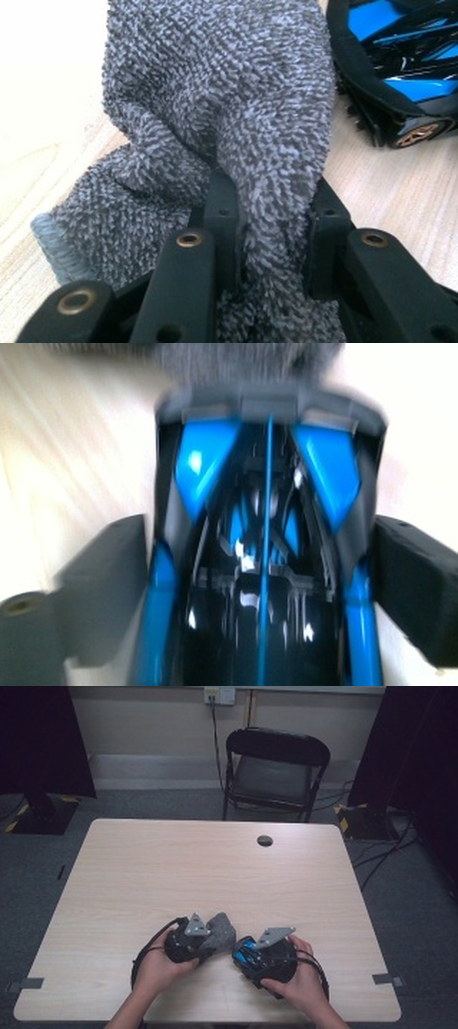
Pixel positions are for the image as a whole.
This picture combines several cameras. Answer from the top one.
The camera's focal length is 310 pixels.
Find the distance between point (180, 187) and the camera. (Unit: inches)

3.8 inches

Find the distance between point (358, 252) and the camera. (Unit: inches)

2.6 inches

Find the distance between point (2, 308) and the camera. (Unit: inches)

4.4 inches

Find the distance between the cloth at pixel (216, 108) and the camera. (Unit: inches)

3.5 inches

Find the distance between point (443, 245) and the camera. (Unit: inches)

4.8 inches

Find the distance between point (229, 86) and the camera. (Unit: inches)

3.4 inches

